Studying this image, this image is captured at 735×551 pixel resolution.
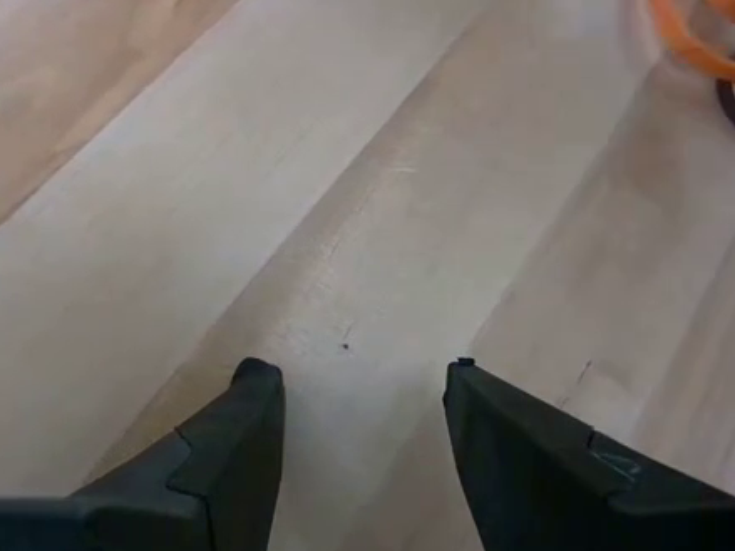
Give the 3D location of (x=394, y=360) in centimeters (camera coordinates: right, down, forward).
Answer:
(0.5, 1.8, 11.7)

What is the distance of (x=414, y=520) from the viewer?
4.39 inches

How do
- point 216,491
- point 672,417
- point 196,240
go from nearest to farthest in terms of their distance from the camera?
point 216,491, point 196,240, point 672,417

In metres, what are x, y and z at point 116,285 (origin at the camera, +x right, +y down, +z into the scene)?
(-0.049, 0.002, 0.102)

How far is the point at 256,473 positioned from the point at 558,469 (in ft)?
0.13

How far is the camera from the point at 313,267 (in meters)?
0.12

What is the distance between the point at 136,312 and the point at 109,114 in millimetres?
42

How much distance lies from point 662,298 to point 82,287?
13.5 cm

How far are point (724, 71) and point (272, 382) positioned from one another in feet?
0.51

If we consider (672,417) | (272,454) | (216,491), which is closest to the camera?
(216,491)

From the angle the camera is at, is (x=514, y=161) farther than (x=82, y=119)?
Yes

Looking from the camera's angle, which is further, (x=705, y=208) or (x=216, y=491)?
(x=705, y=208)

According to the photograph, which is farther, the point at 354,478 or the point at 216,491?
the point at 354,478

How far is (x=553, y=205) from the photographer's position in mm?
137

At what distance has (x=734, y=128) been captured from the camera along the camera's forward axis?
6.34 inches

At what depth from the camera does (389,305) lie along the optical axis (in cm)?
11.9

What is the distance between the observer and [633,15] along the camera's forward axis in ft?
0.52

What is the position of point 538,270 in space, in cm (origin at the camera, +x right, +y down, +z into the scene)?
(4.0, -0.1, 13.2)

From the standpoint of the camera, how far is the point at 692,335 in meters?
0.14

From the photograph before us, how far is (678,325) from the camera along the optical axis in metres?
0.14

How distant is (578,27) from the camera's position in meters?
0.15

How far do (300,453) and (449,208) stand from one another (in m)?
0.06

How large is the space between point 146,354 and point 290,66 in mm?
71
